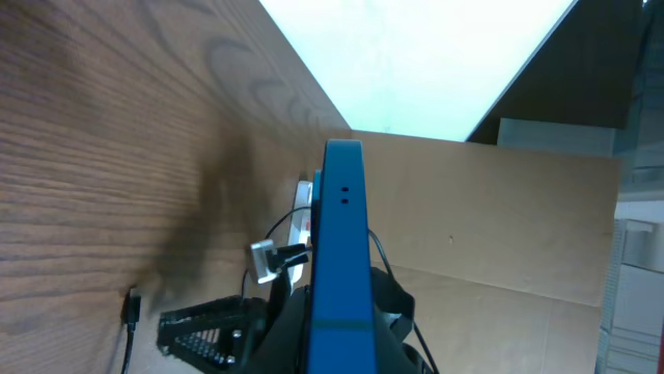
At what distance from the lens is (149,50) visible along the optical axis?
0.274 meters

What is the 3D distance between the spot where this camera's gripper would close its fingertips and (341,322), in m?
0.031

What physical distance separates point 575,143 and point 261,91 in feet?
10.050

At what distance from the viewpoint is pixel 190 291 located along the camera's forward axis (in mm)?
383

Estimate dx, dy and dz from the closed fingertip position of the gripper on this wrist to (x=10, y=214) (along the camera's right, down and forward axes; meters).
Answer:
(-0.189, -0.018, 0.101)

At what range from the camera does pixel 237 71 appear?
40.5 centimetres

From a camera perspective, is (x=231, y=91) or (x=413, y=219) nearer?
(x=231, y=91)

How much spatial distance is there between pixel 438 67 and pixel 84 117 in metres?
0.498

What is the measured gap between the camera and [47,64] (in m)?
0.202

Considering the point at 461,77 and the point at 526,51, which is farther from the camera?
the point at 461,77

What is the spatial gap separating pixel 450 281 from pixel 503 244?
183 millimetres

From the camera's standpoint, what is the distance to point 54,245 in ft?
0.734

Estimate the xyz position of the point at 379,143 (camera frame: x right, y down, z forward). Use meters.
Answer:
(0.143, -0.140, 1.090)

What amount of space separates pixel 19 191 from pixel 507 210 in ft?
3.362

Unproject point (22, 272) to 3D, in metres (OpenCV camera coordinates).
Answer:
(-0.194, 0.053, 0.207)

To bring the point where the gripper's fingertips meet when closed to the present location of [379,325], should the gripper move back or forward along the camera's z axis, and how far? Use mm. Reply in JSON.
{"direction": "back", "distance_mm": 21}

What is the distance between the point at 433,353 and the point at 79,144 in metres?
1.032

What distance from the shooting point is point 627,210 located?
92.54 inches

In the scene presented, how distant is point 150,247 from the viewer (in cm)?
31.2

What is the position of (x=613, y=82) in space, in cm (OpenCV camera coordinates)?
(71.0, -26.6, 84.9)

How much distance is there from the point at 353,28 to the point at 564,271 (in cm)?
87.3

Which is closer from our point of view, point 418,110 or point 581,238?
point 418,110

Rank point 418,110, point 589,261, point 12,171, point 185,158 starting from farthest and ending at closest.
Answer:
point 589,261 > point 418,110 > point 185,158 > point 12,171

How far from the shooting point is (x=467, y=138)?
3.216 feet

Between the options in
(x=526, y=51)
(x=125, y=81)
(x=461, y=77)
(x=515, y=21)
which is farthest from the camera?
(x=461, y=77)

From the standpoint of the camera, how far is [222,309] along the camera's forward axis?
30.9cm

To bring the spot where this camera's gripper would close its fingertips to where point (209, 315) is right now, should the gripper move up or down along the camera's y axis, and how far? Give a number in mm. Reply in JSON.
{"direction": "down", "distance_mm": 81}
